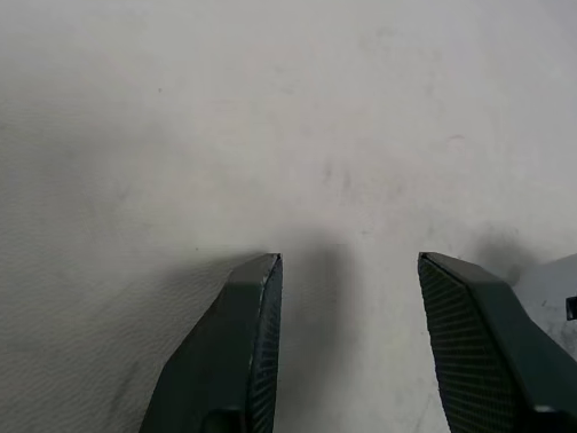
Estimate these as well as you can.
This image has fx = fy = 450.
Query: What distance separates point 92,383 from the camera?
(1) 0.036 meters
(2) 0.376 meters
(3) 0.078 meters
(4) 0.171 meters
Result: (3) 0.078 meters
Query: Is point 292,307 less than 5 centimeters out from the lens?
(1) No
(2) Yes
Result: (1) No
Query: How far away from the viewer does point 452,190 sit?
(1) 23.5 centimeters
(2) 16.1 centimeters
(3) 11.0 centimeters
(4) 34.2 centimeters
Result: (2) 16.1 centimeters
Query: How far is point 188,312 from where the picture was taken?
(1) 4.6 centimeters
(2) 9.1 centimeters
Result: (2) 9.1 centimeters
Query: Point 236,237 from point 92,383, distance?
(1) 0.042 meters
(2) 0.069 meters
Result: (1) 0.042 meters
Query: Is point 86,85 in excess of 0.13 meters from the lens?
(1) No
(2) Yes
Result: (1) No
